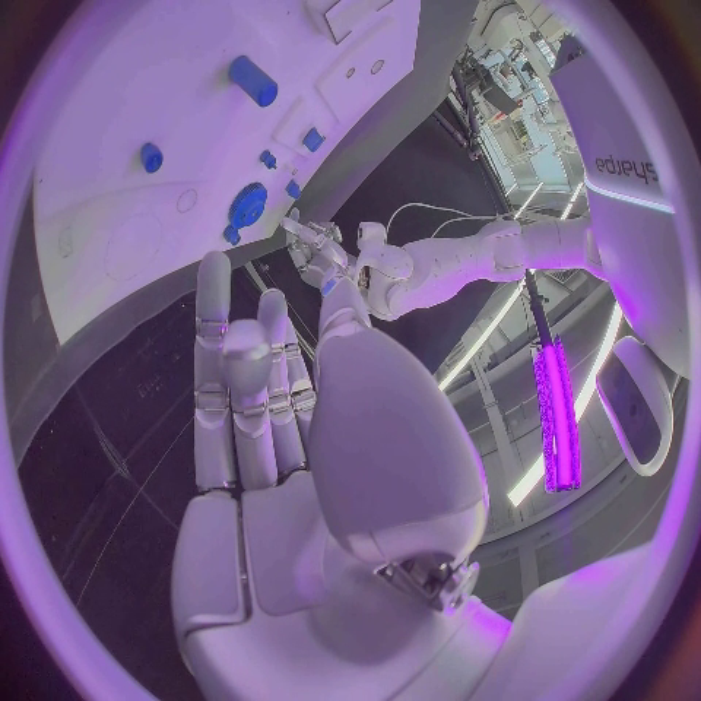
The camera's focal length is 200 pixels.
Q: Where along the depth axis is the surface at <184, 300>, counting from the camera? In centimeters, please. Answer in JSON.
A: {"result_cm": 63.8}
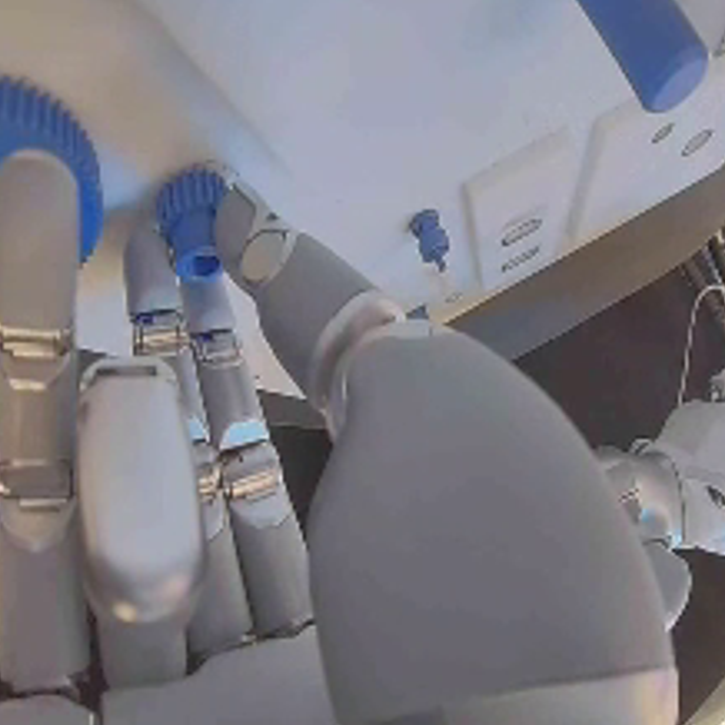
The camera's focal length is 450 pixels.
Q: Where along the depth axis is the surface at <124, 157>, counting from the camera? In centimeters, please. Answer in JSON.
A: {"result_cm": 10.3}
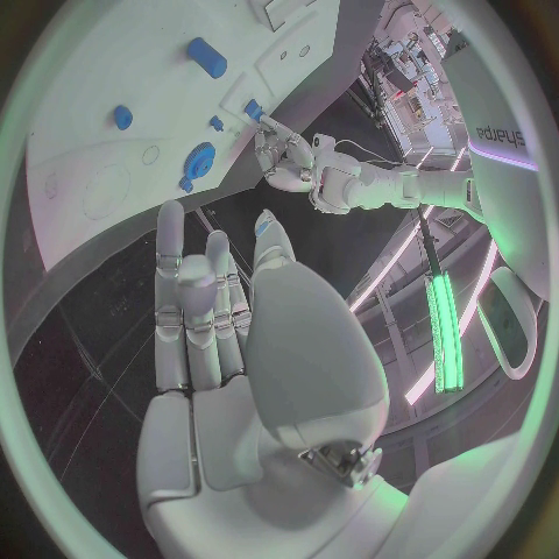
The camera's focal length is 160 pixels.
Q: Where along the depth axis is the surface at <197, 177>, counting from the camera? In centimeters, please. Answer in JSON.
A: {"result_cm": 23.9}
